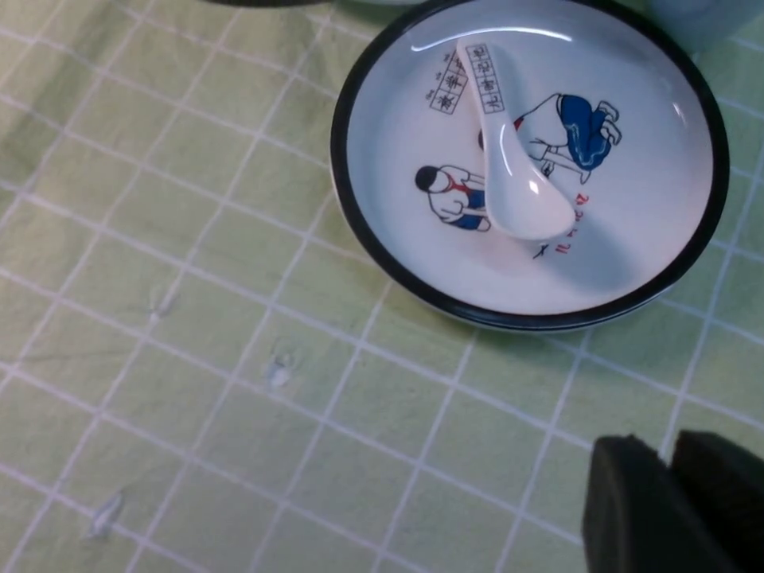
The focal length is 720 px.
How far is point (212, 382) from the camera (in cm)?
33.5
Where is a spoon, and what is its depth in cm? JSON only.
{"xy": [530, 212], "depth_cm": 33.5}
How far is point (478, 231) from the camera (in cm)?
35.1
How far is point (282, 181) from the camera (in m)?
0.367
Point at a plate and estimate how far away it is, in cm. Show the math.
Position in the image: (601, 88)
Opposite edges: (333, 165), (728, 165)
Apparent span = 728 − 333 = 395 px
Real span ≈ 18.7 cm
Depth = focal length × real span ÷ apparent span = 720 × 18.7 ÷ 395 = 34.1 cm
